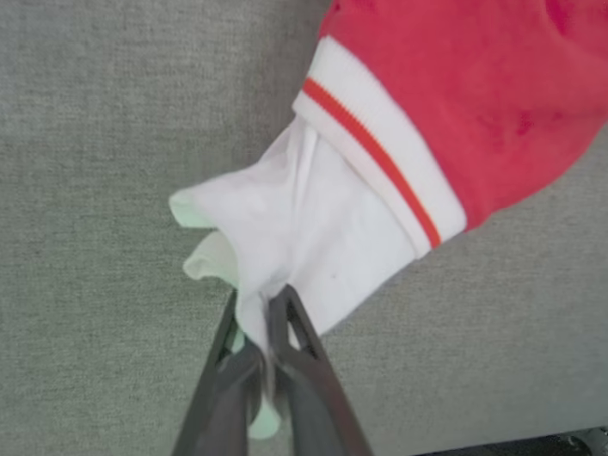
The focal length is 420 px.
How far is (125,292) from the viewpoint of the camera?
15.0 cm

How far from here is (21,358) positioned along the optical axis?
0.474ft

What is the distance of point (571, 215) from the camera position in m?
0.19

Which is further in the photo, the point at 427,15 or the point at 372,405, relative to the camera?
the point at 372,405

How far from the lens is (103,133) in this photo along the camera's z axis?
5.37 inches

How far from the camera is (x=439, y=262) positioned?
17.6 cm

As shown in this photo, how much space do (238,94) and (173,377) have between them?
11.0 centimetres

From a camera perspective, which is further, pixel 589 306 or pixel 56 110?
pixel 589 306

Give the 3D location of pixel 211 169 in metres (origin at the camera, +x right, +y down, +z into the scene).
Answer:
(-0.033, -0.021, 0.149)

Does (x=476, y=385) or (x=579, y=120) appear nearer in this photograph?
(x=579, y=120)

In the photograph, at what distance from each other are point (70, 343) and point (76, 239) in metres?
0.04

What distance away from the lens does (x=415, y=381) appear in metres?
0.19

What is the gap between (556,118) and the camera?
14.5 centimetres

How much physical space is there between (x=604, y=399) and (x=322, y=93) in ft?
0.68

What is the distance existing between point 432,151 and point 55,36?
12.4 cm

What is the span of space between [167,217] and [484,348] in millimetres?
147

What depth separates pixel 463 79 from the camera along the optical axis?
132mm

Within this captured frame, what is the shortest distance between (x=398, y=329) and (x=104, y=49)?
15.1 centimetres

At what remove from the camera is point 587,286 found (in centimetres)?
19.7

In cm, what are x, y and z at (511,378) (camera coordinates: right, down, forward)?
(9.4, 6.9, 19.8)

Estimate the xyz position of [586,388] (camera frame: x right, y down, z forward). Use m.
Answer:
(0.135, 0.077, 0.208)
